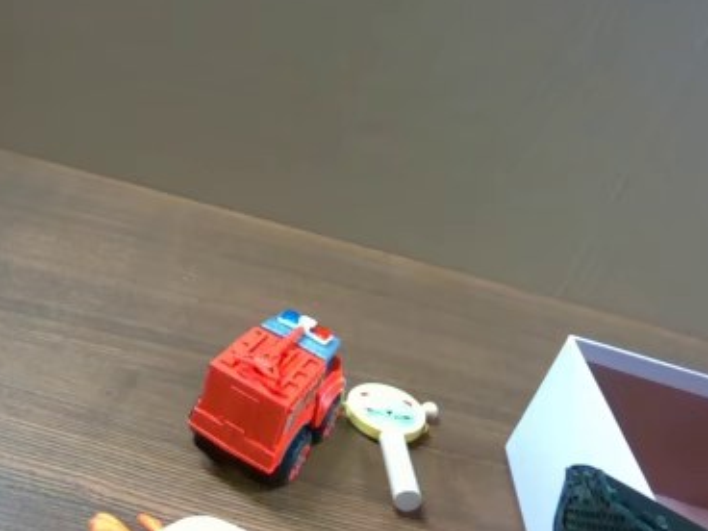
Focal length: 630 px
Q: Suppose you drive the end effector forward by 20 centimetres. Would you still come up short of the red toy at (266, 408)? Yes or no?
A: no
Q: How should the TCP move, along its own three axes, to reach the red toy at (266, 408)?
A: 0.3 centimetres to the right; 11.6 centimetres down; 16.8 centimetres forward
